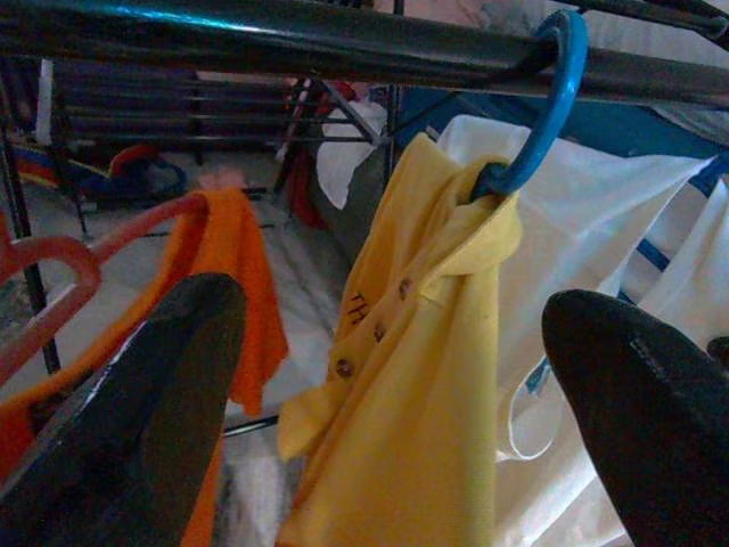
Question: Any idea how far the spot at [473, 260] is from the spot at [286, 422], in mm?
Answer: The segment joining the spot at [473, 260] and the spot at [286, 422] has a length of 207 mm.

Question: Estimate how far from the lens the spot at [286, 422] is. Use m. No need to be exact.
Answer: The spot at [286, 422] has a depth from the camera of 0.33 m.

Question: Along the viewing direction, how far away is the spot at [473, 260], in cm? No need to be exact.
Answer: The range from the camera to the spot at [473, 260] is 18 cm.

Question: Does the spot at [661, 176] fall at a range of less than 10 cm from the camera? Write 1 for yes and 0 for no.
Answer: 0

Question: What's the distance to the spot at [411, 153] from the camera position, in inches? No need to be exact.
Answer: From the lens, the spot at [411, 153] is about 11 in away.

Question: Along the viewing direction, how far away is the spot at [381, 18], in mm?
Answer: The spot at [381, 18] is at a depth of 134 mm.

